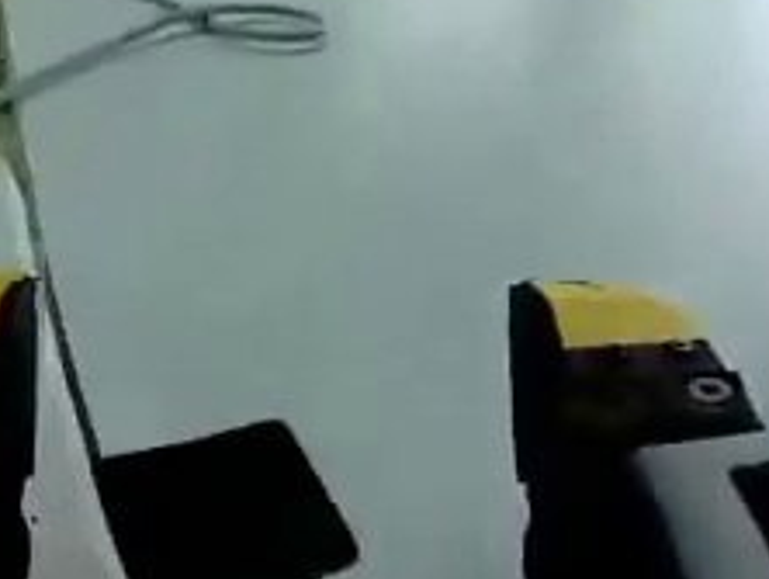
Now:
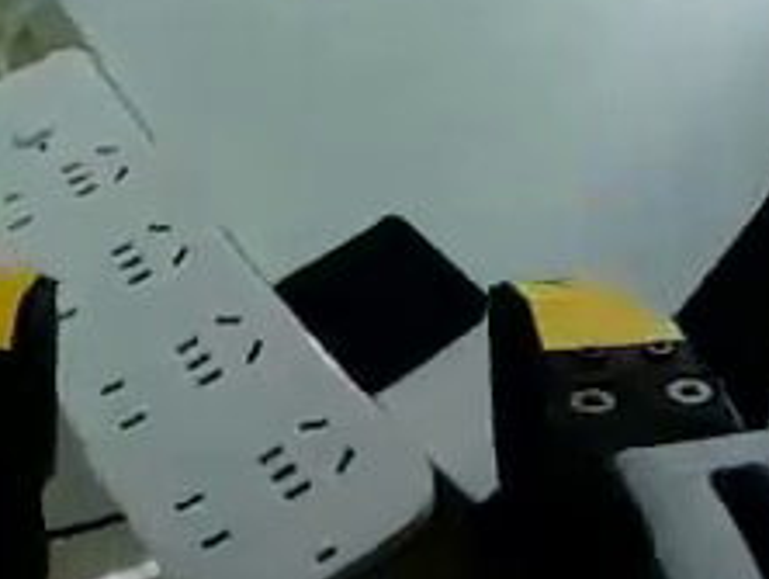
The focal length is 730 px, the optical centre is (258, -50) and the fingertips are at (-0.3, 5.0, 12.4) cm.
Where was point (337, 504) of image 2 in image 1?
out of view
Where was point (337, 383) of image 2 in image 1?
out of view
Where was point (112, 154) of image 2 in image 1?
out of view
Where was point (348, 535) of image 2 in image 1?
out of view
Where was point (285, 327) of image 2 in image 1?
[75, 510]
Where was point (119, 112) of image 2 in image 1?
[18, 234]
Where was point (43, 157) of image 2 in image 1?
out of view
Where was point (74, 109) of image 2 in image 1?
out of view
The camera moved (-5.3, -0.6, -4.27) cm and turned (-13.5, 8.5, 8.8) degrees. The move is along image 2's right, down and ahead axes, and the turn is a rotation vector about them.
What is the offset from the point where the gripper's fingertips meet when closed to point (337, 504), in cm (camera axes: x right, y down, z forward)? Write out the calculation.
Same point in image 1: out of view, so can't triangulate
Depth ≈ 14.4 cm
Right of the camera ≈ 2.0 cm
Down from the camera ≈ 13.9 cm
Offset = (right, down, depth) - fingertips = (2.0, 13.9, 14.4) - (-0.3, 5.0, 12.4) = (2.3, 8.9, 2.0) cm
If I closed now, would that point be between the fingertips? no
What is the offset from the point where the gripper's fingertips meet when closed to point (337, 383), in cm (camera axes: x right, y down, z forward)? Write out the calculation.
Same point in image 1: out of view, so can't triangulate
Depth ≈ 17.5 cm
Right of the camera ≈ 2.2 cm
Down from the camera ≈ 11.9 cm
Offset = (right, down, depth) - fingertips = (2.2, 11.9, 17.5) - (-0.3, 5.0, 12.4) = (2.5, 6.9, 5.1) cm
If I closed now, would that point be between the fingertips? no
